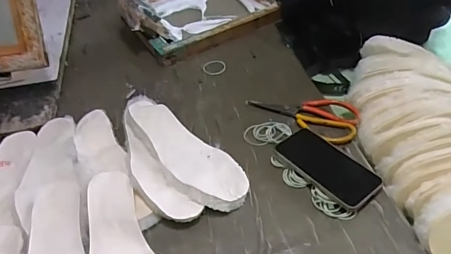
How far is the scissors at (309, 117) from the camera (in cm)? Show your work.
Opposite edges: (249, 100), (344, 144)
Physical span across the view ≈ 18.1 cm
Span in pixels = √((344 - 249)² + (144 - 100)²) = 105 px
Focal length ≈ 390 px
Depth = focal length · physical span / span in pixels = 390 · 18.1 / 105 = 67.2 cm
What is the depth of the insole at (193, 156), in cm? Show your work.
Opposite edges: (128, 111), (244, 201)
Physical span across the view ≈ 23.4 cm
Span in pixels = √((244 - 128)² + (201 - 111)²) = 147 px
Depth = focal length · physical span / span in pixels = 390 · 23.4 / 147 = 62.1 cm
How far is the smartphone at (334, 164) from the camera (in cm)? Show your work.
Opposite edges: (284, 139), (370, 198)
Physical span across the view ≈ 15.6 cm
Span in pixels = √((370 - 284)² + (198 - 139)²) = 104 px
Depth = focal length · physical span / span in pixels = 390 · 15.6 / 104 = 58.5 cm
